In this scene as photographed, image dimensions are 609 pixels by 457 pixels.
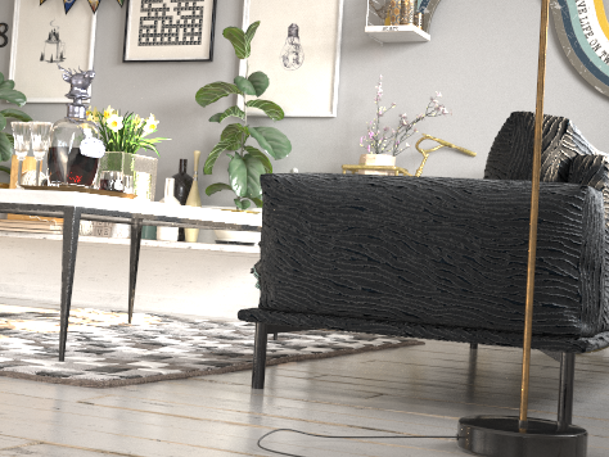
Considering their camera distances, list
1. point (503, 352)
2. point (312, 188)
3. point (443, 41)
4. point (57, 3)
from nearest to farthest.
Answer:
point (312, 188), point (503, 352), point (443, 41), point (57, 3)

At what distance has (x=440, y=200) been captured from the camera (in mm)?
2833

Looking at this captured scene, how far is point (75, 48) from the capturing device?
6.61 m

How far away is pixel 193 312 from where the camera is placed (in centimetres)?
619

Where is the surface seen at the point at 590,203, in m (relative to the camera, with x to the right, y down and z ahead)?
(0.69, -0.06, 2.74)

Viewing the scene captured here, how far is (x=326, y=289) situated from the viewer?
2934 millimetres

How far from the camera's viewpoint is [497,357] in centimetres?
466

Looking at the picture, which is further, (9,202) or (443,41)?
(443,41)

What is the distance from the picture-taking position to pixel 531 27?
5517 millimetres

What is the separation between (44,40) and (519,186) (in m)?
4.53

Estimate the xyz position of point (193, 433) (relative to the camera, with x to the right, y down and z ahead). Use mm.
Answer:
(-222, 408, 2279)

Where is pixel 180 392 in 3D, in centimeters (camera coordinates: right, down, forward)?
(-32, 42, 290)

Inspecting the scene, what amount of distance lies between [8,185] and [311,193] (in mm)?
3978

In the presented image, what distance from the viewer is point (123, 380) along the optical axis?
2.95 meters

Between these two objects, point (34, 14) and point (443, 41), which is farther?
point (34, 14)

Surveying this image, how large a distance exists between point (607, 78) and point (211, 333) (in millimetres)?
2213

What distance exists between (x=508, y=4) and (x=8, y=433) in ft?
13.3

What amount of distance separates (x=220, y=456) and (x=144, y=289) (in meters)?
4.37

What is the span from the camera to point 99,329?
451 centimetres

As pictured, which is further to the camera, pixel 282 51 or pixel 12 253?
pixel 12 253

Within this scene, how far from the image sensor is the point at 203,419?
2.49 m

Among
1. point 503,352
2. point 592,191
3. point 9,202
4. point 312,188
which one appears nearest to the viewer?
point 592,191

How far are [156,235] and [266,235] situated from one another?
3.19 m
